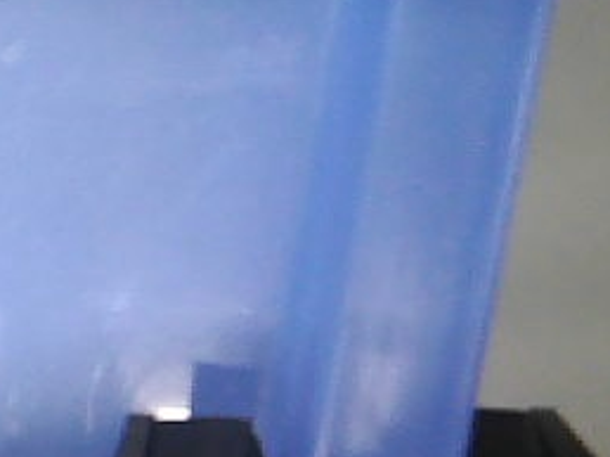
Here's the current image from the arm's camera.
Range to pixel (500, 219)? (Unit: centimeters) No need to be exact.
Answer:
about 10cm
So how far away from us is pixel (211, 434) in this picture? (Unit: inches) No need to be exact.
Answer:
about 4in
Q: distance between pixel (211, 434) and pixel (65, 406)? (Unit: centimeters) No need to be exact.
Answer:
about 4cm
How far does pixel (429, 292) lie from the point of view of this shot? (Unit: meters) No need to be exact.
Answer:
about 0.10m
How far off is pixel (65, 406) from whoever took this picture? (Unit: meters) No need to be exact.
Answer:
about 0.14m
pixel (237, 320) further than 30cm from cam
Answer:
no
